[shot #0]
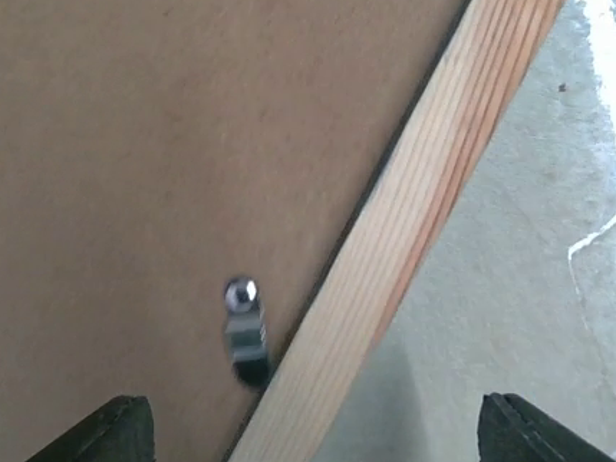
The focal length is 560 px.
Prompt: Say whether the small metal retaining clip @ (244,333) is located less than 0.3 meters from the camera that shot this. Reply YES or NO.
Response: YES

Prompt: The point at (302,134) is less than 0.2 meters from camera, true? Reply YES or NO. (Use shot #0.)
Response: YES

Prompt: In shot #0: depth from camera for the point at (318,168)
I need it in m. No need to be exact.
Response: 0.13

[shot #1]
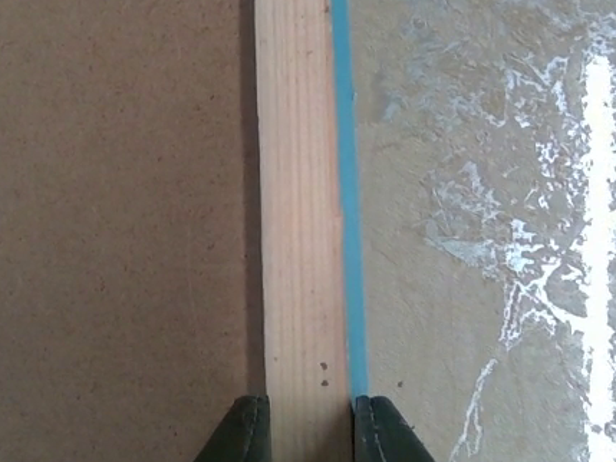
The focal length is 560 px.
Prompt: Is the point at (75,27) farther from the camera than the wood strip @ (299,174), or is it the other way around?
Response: point at (75,27)

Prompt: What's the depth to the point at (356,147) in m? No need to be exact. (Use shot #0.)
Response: 0.12

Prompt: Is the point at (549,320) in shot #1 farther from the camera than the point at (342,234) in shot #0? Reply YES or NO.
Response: YES

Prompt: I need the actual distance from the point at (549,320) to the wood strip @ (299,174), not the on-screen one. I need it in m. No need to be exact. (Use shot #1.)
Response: 0.10

